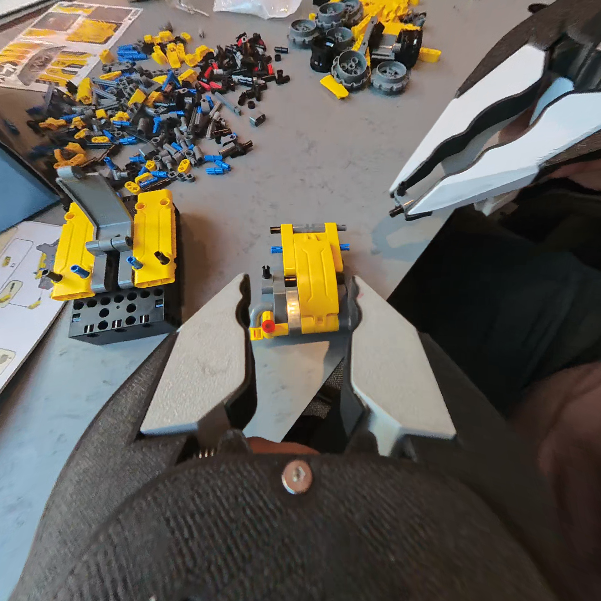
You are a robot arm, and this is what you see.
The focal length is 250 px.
Looking at this photo, what's the depth of the point at (66, 412)? Roughly is fine.
Answer: Approximately 16 centimetres.
how far away is the point at (18, 225) from the point at (574, 336)
Roughly is fine.
Answer: Best guess: 52 centimetres.
Tell me how far into the scene the point at (130, 387) sits, measured from the camera. Roughly is fine.
Answer: 7 centimetres, roughly.
Estimate the true distance between the point at (598, 115) and the point at (66, 412). Roughly is fine.
Answer: It comes to 33 centimetres.
How much farther from the camera is the point at (18, 225) than the point at (23, 489)? Roughly is fine.
Answer: The gap is 7 centimetres.
So how far away from us is the point at (598, 115) in this picture? Roughly is fine.
Answer: Roughly 12 centimetres from the viewpoint.
